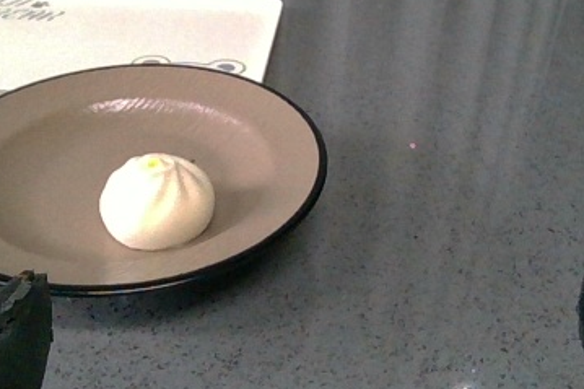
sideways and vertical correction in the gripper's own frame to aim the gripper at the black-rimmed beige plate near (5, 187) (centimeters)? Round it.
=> 15 centimetres to the left and 13 centimetres down
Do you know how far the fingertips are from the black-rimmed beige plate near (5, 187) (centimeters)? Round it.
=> 30 centimetres
